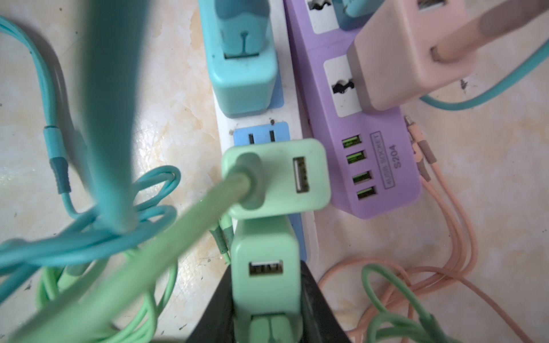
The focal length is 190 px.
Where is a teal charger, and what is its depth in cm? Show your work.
Location: (243, 80)
Edges: (206, 60), (275, 50)
Size in the image = √((275 - 206)² + (60 - 50)²) = 70 px
Physical size ≈ 2.6 cm
Distance = focal length · physical size / size in the image = 190 · 2.6 / 70 = 7.1 cm
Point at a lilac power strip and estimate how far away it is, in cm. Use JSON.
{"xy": [383, 190], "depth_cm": 12.1}
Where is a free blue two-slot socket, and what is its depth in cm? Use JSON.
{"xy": [261, 136], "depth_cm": 11.5}
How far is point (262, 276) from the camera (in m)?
0.07
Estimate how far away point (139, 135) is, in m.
0.14
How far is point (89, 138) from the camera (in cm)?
13.1
